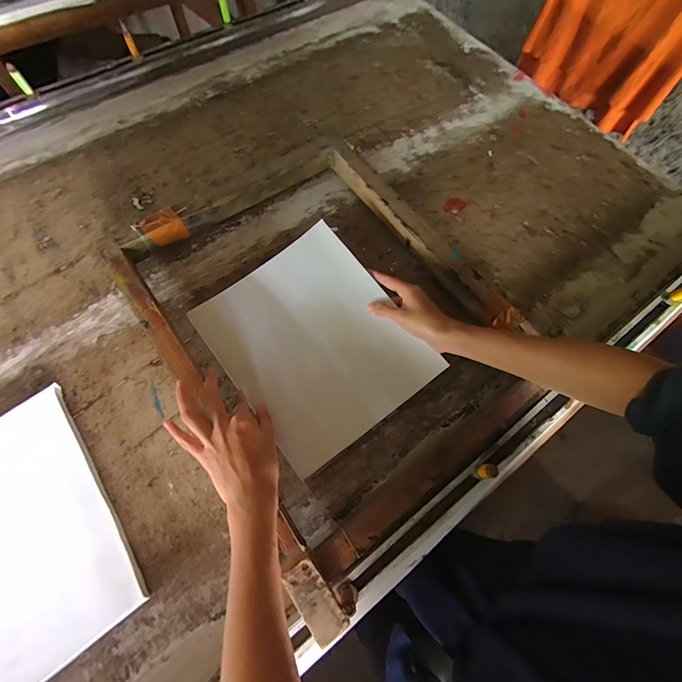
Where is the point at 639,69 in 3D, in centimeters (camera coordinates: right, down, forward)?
(90.9, -82.6, 105.5)

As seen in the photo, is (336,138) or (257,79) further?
(257,79)

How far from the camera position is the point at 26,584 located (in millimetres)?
356

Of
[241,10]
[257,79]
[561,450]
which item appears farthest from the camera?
[561,450]

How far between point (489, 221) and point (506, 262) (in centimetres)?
8.6

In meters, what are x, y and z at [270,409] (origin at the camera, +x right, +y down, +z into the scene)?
(-0.089, 0.085, 0.434)

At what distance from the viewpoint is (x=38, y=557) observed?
0.368m

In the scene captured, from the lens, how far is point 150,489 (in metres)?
0.401

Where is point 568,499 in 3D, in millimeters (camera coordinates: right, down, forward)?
(825, 574, 1260)

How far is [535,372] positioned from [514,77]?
68.6 centimetres

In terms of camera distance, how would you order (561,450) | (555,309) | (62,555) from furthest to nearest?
(561,450) → (555,309) → (62,555)

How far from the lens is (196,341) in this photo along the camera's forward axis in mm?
475

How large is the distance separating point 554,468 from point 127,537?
4.542 ft

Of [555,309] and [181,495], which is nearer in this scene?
[181,495]

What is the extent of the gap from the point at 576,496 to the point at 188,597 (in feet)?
4.466

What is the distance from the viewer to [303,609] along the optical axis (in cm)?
31.3

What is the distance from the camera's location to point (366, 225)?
560mm

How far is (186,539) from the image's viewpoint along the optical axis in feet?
1.261

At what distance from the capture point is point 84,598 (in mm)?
350

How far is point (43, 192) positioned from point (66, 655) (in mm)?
624

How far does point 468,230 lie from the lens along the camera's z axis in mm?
567

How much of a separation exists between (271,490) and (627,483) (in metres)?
1.316
